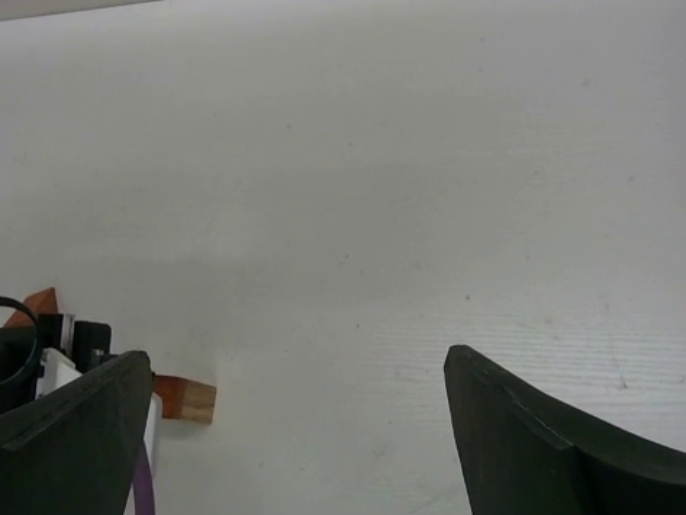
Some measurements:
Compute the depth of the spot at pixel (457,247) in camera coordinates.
around 45.9 centimeters
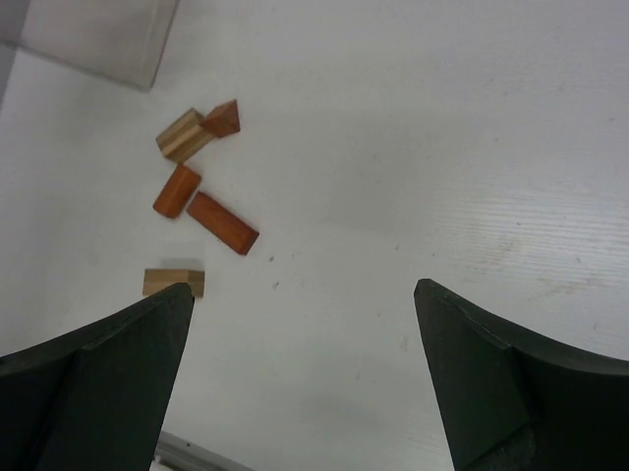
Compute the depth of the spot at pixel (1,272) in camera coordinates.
around 55.2 centimeters
